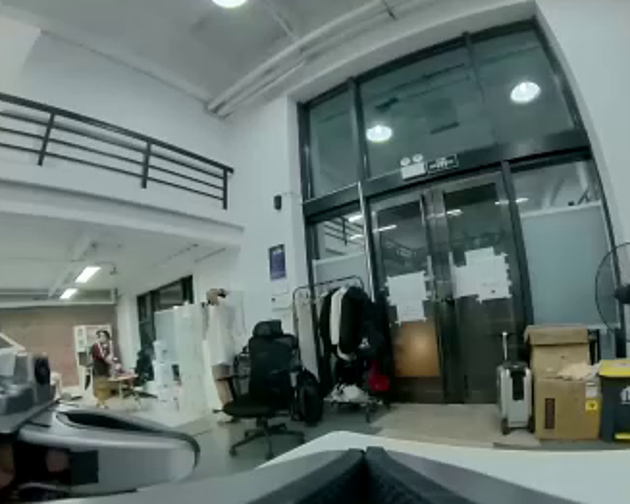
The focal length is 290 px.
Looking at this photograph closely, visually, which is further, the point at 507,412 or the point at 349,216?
the point at 349,216

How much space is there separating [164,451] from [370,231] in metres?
3.492

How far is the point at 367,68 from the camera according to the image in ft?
13.043

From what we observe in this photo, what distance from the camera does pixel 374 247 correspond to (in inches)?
137.29

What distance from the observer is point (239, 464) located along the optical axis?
6.771 feet

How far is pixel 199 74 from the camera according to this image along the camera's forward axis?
14.398 feet

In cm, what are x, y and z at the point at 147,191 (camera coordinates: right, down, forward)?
(-203.6, -77.7, 344.7)

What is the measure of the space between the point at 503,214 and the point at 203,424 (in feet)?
14.217

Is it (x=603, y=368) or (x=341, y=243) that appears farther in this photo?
(x=341, y=243)

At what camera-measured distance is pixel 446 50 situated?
342.0cm

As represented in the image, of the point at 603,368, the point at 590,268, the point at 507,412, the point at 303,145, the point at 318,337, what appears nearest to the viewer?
the point at 603,368

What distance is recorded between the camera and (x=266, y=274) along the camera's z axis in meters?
4.043

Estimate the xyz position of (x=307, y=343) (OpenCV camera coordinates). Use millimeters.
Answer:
(-120, 1162, 3618)

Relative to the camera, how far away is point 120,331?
18.293 feet

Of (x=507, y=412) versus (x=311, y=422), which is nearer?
(x=507, y=412)

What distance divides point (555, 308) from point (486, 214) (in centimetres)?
121.1

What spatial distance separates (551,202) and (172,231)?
4398 millimetres

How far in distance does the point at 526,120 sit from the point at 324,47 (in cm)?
283.0

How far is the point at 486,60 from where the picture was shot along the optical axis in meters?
3.075

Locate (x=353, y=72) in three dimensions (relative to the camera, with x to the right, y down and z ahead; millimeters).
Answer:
(481, -2677, 4073)

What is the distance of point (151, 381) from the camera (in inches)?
206.50

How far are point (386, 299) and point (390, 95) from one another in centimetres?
280.7

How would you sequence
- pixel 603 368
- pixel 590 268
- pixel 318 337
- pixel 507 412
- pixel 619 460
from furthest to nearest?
1. pixel 318 337
2. pixel 590 268
3. pixel 507 412
4. pixel 603 368
5. pixel 619 460
